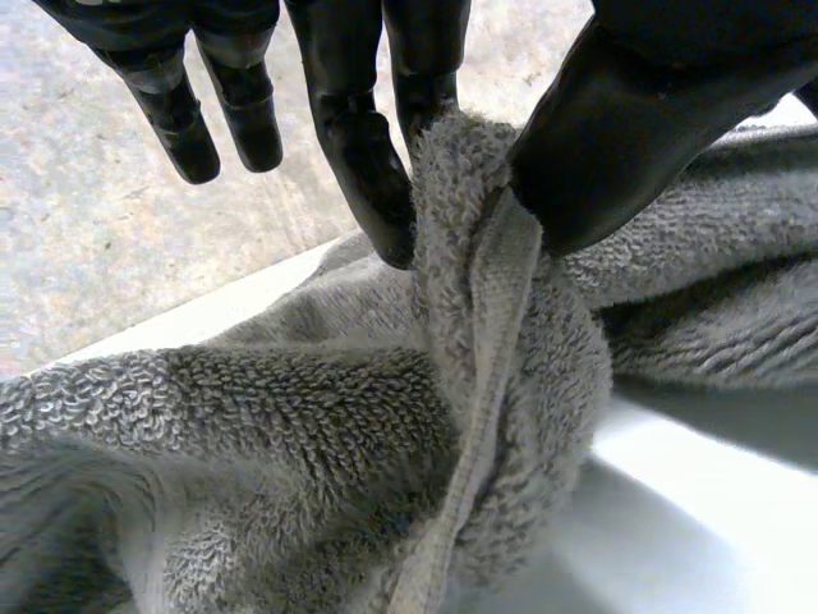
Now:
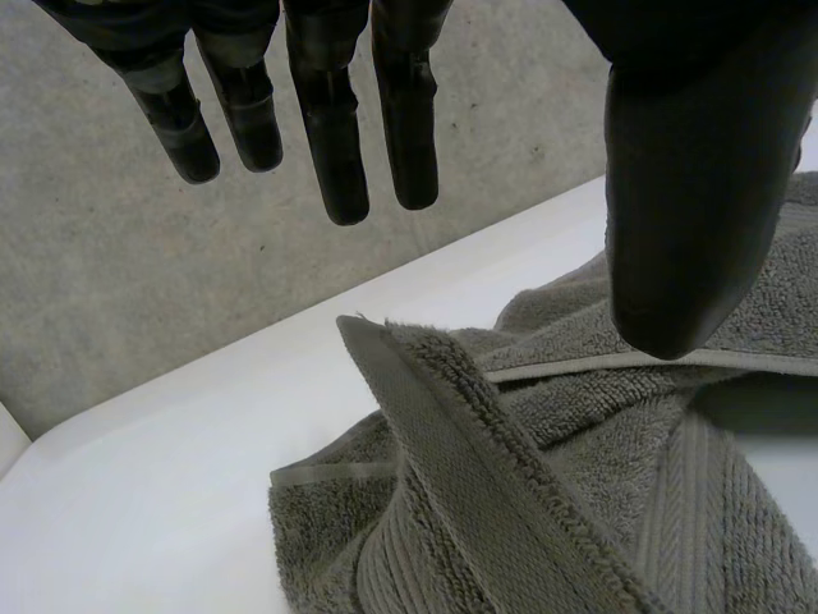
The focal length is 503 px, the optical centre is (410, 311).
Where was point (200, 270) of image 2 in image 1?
[30, 270]
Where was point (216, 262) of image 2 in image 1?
[51, 261]
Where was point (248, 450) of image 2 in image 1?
out of view
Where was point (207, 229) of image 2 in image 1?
[37, 223]
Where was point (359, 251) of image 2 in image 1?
[225, 249]
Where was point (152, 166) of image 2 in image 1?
out of view
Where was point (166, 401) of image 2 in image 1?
out of view
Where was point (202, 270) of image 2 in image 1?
[33, 270]
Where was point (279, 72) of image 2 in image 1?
hidden
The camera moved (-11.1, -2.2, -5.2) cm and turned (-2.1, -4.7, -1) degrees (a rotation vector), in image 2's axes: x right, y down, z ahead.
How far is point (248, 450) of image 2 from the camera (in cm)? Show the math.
Match in image 1: out of view, so can't triangulate
Depth ~ 37.5 cm
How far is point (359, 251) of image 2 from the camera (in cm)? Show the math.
Match in image 1: (225, 249)
Lens distortion: small
With the camera's turn undone = (225, 249) rotated by (2.1, 4.7, 1) degrees = (271, 229)
Shift in x = 271 - 359 = -88 px
Pixels from centre = 271 - 410 = -139 px
Depth = (focal length * move right - pixels from centre * move ahead) / shift = (503 * (-11.1) - (-139) * (-5.2)) / (-88) = (-5583.3 - 722.8) / (-88) = -6306.1 / (-88) = 71.7 cm
